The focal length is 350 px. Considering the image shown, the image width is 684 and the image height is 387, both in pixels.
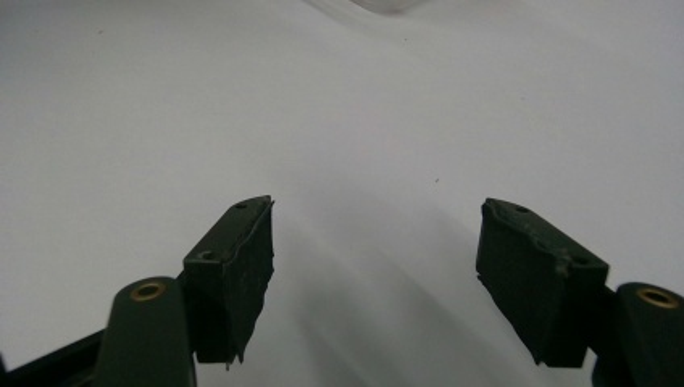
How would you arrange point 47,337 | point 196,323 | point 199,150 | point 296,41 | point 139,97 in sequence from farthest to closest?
point 296,41
point 139,97
point 199,150
point 47,337
point 196,323

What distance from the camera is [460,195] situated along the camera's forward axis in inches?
5.98

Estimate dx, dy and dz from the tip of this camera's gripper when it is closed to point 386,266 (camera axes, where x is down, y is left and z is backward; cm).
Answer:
(1.9, -0.8, -1.8)

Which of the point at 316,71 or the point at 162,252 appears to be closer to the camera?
the point at 162,252

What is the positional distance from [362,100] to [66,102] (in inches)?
5.97

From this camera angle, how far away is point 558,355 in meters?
0.072

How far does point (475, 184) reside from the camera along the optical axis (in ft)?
0.512

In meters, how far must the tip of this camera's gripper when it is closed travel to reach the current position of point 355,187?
0.041

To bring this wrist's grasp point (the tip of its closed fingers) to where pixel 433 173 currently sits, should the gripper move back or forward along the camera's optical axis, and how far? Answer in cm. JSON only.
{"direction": "forward", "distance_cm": 4.6}

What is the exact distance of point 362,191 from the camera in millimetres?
151

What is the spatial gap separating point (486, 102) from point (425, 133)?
4.6cm

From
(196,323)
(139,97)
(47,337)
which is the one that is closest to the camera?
(196,323)

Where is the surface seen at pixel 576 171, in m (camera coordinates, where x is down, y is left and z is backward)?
(-0.011, -0.111, -0.164)

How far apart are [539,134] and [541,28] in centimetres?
11.8

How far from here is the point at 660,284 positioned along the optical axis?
0.428 ft

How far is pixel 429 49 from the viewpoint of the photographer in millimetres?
222

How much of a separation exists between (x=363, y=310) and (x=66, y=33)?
245 mm

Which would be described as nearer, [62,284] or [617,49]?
[62,284]

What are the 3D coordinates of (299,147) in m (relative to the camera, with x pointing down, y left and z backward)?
(-0.022, 0.019, -0.165)

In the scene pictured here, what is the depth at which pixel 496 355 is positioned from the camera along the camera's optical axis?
0.369ft

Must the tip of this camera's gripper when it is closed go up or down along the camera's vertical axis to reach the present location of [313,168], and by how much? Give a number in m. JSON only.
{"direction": "up", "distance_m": 0.020}

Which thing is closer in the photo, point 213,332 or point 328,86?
point 213,332

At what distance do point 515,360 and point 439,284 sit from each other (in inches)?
1.29

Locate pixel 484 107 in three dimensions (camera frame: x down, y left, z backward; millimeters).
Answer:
(-48, -78, -189)

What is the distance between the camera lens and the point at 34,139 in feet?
0.531

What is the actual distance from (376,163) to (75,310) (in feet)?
0.415

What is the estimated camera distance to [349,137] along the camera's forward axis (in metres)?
0.170
